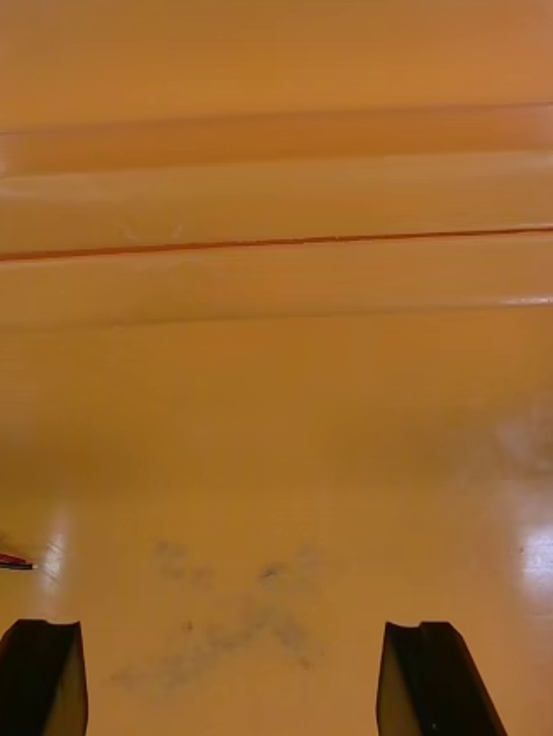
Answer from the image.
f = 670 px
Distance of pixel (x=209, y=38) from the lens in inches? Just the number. 6.6
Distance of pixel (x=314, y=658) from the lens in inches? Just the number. 9.9
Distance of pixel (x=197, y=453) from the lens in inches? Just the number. 8.5
